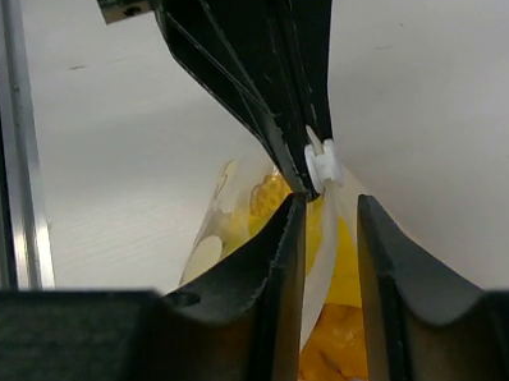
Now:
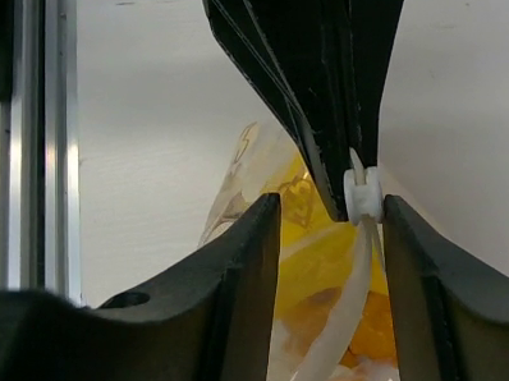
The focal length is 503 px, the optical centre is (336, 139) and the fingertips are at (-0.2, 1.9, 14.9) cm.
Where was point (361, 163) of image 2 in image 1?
[317, 137]
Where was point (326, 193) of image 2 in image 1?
[292, 174]
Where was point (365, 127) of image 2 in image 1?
[317, 105]
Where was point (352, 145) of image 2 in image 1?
[308, 123]
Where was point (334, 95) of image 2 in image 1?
[283, 82]
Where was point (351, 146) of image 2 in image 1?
[307, 124]
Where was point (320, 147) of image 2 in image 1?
[281, 129]
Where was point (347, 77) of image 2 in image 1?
[296, 63]
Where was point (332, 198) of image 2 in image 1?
[298, 176]
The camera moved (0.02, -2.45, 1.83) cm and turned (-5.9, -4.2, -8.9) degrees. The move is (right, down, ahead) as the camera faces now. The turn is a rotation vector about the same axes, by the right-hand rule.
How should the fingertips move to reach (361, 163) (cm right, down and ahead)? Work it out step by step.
Same point in image 1: (317, 137)
Lens distortion: small
With the camera's turn undone = (317, 137) rotated by (5.9, 4.2, 8.9) degrees = (358, 85)
Disparity in y = 85 − 163 = -78 px
Pixels from centre = 85 − 139 = -54 px
Depth = (focal length × move down − pixels from centre × move ahead) / disparity = (503 × (-2.45) − (-54) × 1.83) / (-78) = (-1232.35 − (-98.82)) / (-78) = -1133.53 / (-78) = 14.5 cm
Right of the camera = (x − centre x) × depth / focal length = (361 − 336) × 14.5 / 503 = 0.7 cm
Down from the camera = (y − centre y) × depth / focal length = (163 − 139) × 14.5 / 503 = 0.7 cm
From the fingertips = (right, down, depth) − fingertips = (0.7, 0.7, 14.5) − (-0.2, 1.9, 14.9) = (0.9, -1.2, -0.4) cm
Would closing now pinch that exact spot? maybe
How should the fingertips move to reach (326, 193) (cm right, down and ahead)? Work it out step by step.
Same point in image 1: (292, 174)
Lens distortion: small
With the camera's turn undone = (292, 174) rotated by (5.9, 4.2, 8.9) degrees = (328, 118)
Disparity in y = 118 − 193 = -75 px
Pixels from centre = 118 − 139 = -21 px
Depth = (focal length × move down − pixels from centre × move ahead) / disparity = (503 × (-2.45) − (-21) × 1.83) / (-75) = (-1232.35 − (-38.43)) / (-75) = -1193.92 / (-75) = 15.9 cm
Right of the camera = (x − centre x) × depth / focal length = (326 − 336) × 15.9 / 503 = -0.3 cm
Down from the camera = (y − centre y) × depth / focal length = (193 − 139) × 15.9 / 503 = 1.7 cm
From the fingertips = (right, down, depth) − fingertips = (-0.3, 1.7, 15.9) − (-0.2, 1.9, 14.9) = (-0.1, -0.2, 1.0) cm
Would closing now pinch that exact spot? maybe
